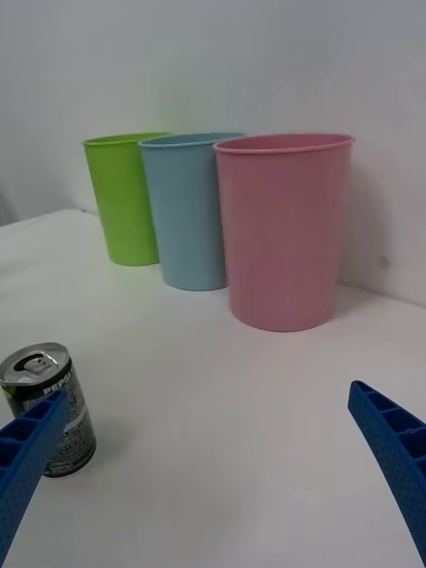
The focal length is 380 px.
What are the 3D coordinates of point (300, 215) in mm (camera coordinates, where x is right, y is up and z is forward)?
(96, 75, 415)

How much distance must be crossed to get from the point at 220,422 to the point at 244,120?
0.468 metres

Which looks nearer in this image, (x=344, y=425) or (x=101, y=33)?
(x=344, y=425)

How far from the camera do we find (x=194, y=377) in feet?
1.359

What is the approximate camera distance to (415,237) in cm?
49.3

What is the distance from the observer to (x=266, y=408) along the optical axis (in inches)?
14.45

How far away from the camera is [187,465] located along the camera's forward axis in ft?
1.028

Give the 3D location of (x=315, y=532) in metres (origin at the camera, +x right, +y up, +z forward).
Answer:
(0.071, -0.173, 0.258)

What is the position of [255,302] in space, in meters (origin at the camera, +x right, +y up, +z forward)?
(0.054, -0.024, 0.479)

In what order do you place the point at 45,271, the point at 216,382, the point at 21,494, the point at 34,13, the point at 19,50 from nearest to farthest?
the point at 21,494 < the point at 216,382 < the point at 45,271 < the point at 34,13 < the point at 19,50

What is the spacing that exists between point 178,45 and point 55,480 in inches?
26.18

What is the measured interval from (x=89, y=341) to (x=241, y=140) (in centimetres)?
33.6

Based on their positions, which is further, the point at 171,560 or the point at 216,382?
the point at 216,382

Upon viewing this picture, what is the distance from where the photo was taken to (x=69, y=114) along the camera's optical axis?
0.983m

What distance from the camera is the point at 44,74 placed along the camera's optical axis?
999mm

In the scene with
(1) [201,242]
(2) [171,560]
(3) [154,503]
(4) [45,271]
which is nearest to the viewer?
(2) [171,560]

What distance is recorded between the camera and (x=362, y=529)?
25.8 centimetres

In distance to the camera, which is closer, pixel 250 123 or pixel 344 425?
pixel 344 425

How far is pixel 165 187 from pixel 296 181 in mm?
211

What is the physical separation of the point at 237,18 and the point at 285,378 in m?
0.509

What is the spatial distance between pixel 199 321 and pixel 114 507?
270 millimetres

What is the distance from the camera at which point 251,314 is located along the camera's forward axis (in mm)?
491

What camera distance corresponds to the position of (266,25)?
0.521m
